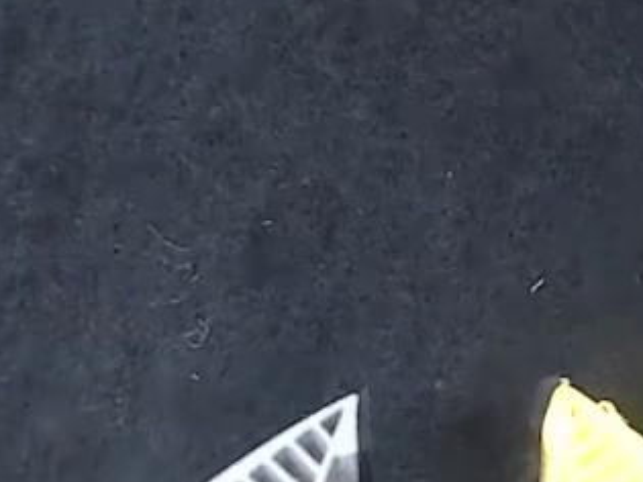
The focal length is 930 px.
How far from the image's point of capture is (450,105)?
0.184m

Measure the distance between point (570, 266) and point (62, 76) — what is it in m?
0.103

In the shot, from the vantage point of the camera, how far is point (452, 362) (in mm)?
166

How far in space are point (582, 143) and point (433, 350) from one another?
0.052 metres

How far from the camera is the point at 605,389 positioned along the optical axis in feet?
0.540

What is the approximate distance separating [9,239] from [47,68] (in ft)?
0.114

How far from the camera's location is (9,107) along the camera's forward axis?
181 mm

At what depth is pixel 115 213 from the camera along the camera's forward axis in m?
0.175

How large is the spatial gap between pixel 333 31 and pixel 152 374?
7.6 cm

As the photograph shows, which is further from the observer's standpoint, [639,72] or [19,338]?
[639,72]

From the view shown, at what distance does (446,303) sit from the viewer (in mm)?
170

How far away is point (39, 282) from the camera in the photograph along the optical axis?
17.0 centimetres

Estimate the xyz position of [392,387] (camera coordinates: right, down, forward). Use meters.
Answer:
(0.013, 0.026, 0.164)

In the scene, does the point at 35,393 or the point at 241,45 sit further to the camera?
the point at 241,45

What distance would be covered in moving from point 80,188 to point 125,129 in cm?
1.4

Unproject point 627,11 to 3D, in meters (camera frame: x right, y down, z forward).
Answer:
(0.064, -0.048, 0.192)

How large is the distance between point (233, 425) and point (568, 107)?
0.090 meters

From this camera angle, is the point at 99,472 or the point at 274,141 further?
the point at 274,141

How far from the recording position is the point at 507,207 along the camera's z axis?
17.6 cm

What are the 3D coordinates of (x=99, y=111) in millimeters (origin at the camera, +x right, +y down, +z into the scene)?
(-41, -24, 181)

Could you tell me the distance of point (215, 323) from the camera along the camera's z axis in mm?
168
